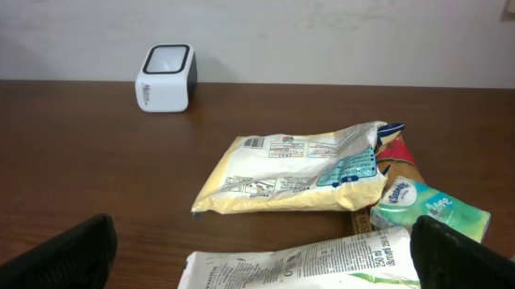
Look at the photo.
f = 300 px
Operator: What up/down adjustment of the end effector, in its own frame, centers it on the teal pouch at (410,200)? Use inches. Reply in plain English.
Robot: Move 3.6 inches down.
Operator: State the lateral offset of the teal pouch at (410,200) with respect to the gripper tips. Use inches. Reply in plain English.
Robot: Best guess: 4.8 inches right.
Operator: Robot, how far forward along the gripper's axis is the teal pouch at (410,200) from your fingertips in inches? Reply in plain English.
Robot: Estimated 5.0 inches.
